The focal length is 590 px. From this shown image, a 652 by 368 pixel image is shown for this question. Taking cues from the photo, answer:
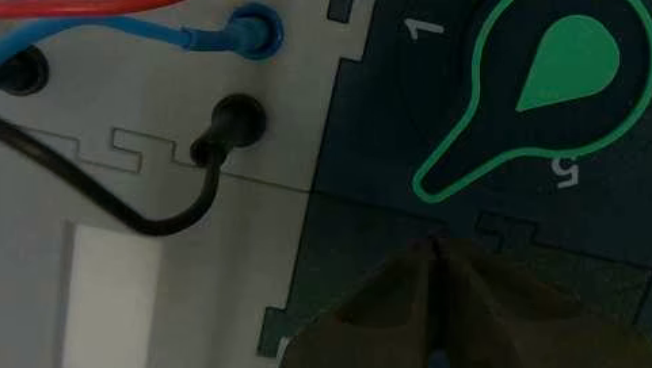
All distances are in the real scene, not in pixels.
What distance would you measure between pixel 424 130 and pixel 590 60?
4.5 cm

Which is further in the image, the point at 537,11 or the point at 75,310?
the point at 75,310

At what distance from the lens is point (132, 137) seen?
15.8cm

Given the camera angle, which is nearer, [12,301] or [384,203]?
[384,203]

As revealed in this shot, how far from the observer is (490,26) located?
121 millimetres

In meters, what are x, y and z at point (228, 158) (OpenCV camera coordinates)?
(-0.025, -0.007, 0.158)

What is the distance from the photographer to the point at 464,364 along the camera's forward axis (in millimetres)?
115

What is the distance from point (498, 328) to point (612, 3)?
0.249 feet

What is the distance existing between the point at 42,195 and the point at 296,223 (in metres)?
0.068

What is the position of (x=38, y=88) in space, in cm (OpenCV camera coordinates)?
(-7.1, -2.4, 15.5)

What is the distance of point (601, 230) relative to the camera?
0.503 feet

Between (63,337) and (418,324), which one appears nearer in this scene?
(418,324)

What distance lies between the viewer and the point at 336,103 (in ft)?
0.491

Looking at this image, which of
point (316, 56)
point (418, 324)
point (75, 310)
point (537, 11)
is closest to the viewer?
point (418, 324)

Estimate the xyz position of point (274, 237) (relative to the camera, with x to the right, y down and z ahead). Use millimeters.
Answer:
(-13, 14, 164)

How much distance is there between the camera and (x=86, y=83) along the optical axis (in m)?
0.155

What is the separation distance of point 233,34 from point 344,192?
0.165ft

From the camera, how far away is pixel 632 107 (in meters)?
0.123

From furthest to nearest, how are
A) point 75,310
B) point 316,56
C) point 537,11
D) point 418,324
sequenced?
point 75,310 > point 316,56 > point 537,11 > point 418,324

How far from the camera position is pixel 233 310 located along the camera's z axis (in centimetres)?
17.4

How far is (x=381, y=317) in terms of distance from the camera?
0.299 ft

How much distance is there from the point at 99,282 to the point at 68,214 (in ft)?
0.070
